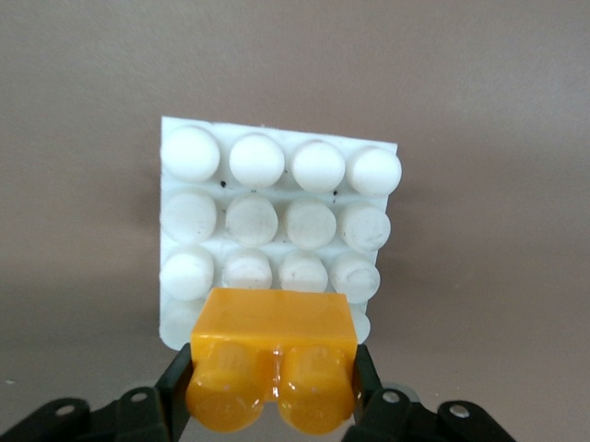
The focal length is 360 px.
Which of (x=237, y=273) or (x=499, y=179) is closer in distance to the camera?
(x=237, y=273)

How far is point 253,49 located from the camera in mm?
180

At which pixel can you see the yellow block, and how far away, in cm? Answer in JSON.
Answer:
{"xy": [273, 354], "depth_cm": 13.1}

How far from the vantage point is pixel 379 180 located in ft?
0.630

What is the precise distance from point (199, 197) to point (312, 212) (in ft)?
0.193

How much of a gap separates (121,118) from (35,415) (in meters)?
0.135

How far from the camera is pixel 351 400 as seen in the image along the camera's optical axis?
0.123 meters

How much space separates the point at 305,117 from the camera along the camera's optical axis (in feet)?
0.643

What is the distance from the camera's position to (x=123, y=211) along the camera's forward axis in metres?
0.194

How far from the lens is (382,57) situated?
19.3cm

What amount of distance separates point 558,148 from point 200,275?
237mm

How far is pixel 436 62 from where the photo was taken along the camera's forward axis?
0.653 ft

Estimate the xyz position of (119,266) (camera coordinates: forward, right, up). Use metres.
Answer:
(0.203, -0.102, -0.024)

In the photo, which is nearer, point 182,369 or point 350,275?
point 182,369

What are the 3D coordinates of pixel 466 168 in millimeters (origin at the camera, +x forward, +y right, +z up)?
(222, 105, 35)

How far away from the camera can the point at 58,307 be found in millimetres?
203

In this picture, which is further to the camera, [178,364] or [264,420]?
[264,420]
